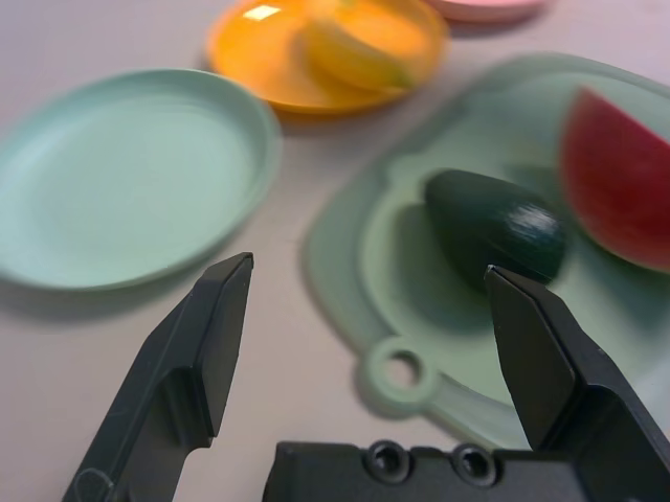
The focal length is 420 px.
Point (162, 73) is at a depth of thirty-two centimetres.
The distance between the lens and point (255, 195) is twenty-seven centimetres.
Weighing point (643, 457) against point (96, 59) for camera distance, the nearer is point (643, 457).
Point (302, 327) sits twenty-three centimetres from the camera.
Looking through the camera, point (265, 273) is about twenty-five centimetres away.
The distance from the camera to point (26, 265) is twenty-four centimetres.
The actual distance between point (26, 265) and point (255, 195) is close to fourteen centimetres.
